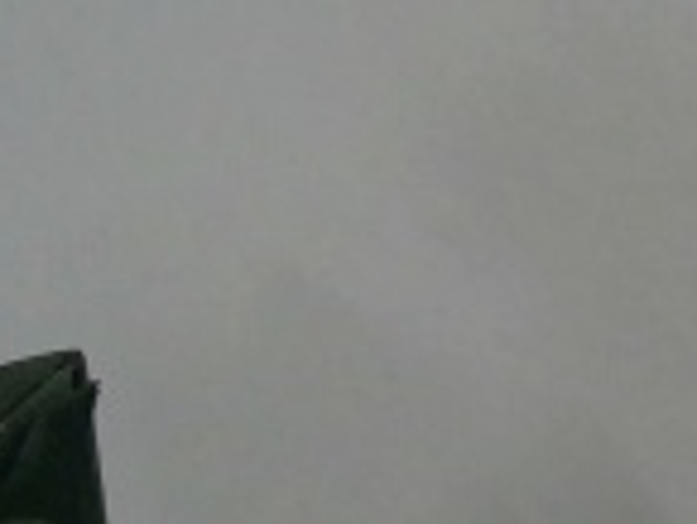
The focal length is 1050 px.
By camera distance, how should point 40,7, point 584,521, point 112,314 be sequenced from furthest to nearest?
point 40,7 → point 112,314 → point 584,521

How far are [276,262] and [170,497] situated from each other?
0.039 m

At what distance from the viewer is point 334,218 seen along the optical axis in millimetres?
169

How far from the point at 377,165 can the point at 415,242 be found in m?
0.016

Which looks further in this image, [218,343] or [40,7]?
[40,7]

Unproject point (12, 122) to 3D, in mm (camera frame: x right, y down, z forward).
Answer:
(-54, -22, 182)

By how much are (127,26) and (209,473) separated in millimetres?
82

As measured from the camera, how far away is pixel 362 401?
154 mm

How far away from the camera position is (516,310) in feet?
0.522

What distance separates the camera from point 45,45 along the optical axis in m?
0.189

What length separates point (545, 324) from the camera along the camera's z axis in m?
0.158

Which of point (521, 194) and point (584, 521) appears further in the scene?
point (521, 194)

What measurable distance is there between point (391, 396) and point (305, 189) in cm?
3.8

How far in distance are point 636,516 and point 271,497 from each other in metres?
0.052

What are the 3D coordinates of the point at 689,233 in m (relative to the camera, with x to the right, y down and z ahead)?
(0.055, -0.005, 0.163)

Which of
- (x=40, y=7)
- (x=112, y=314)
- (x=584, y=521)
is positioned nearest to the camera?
(x=584, y=521)

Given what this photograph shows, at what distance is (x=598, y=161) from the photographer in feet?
0.560

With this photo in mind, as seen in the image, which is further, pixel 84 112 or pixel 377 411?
pixel 84 112

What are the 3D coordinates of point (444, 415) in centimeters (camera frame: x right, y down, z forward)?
(1.4, 2.3, 15.2)

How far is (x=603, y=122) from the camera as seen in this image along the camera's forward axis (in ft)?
0.570

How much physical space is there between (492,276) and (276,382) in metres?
0.037

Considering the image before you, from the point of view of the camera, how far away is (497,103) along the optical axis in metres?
0.177

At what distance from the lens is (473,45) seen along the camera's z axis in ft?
0.601
